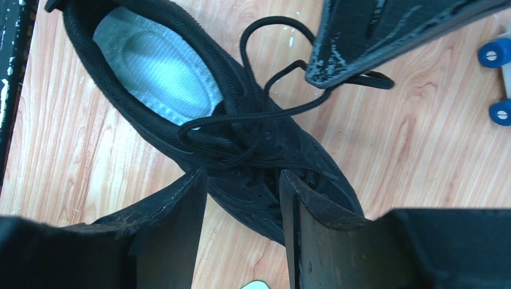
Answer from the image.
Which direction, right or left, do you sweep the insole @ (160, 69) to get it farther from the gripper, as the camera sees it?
Left
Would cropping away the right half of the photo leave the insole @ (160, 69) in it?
Yes
